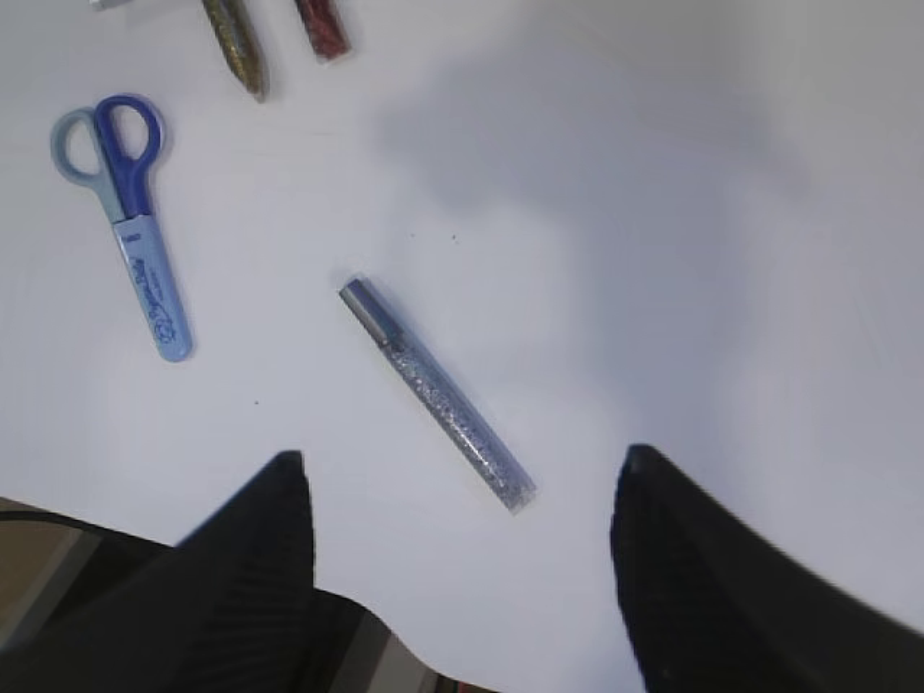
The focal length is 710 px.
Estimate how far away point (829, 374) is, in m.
0.316
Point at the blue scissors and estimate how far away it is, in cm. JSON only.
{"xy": [120, 181], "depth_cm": 32.4}
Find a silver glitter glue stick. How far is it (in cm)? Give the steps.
Pixel: (454, 412)
Opposite edges: (350, 283), (526, 504)
Span in the image = sqrt((526 - 350)^2 + (504 - 283)^2) = 283 px
Real span ≈ 12.9 cm
Depth = focal length * real span / span in the image = 710 * 12.9 / 283 = 32.4 cm
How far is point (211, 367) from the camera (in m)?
0.338
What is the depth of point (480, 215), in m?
0.321
